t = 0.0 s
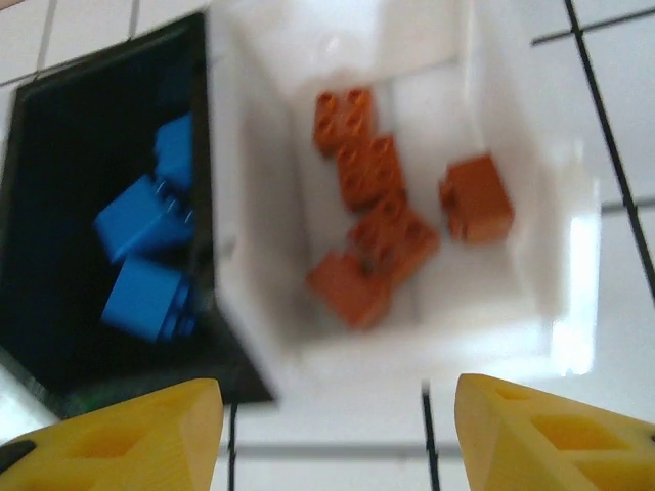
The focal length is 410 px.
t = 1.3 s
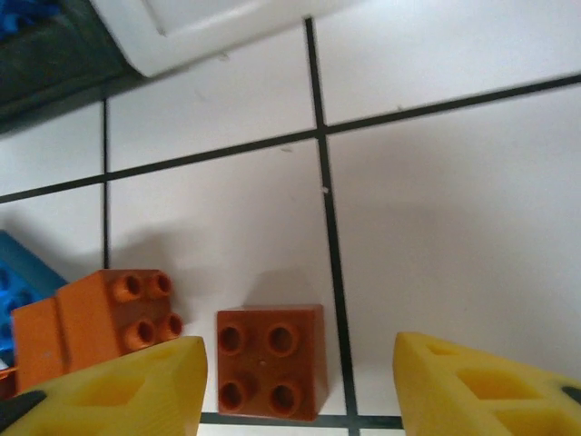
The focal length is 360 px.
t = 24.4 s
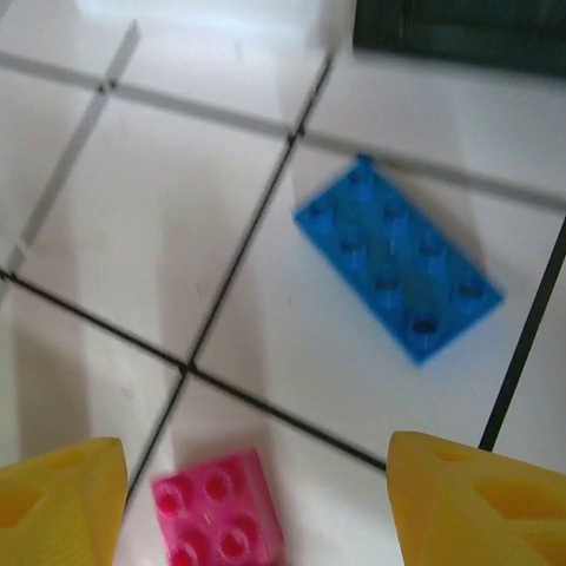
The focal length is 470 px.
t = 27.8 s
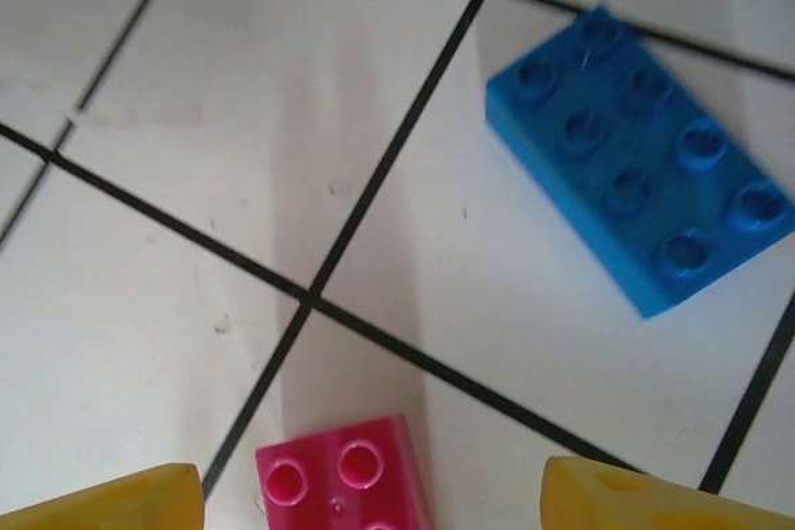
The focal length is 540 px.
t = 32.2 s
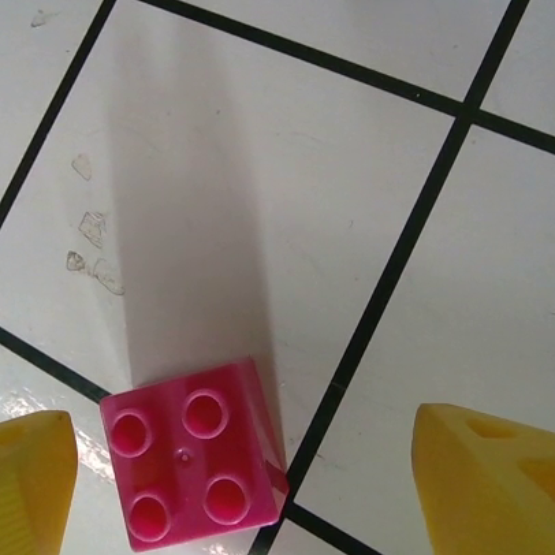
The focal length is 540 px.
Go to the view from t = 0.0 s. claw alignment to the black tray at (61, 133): left 14.9 cm, up 3.1 cm
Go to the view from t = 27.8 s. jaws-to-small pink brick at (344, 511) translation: left 0.5 cm, down 1.8 cm, forward 1.1 cm
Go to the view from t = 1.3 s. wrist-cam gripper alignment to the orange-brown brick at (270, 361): left 0.8 cm, down 1.1 cm
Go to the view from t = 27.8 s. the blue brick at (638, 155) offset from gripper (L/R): right 5.6 cm
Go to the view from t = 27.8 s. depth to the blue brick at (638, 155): 11.2 cm
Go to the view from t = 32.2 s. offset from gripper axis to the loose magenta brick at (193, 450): left 0.9 cm, down 1.5 cm
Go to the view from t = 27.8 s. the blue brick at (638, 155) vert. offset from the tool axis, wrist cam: up 4.8 cm
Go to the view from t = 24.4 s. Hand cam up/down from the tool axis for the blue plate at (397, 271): up
